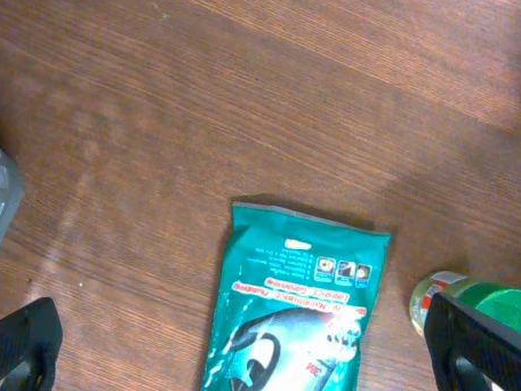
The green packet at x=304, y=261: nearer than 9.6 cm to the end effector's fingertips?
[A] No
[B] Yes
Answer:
A
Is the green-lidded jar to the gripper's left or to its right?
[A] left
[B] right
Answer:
B
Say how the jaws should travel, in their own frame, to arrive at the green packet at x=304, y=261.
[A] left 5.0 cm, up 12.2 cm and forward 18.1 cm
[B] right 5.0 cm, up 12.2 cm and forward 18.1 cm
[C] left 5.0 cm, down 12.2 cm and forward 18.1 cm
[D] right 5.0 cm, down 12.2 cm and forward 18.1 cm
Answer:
D
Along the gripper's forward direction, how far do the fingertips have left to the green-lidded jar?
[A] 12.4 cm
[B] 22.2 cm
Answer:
A
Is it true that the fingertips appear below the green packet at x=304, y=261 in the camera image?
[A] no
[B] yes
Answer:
B
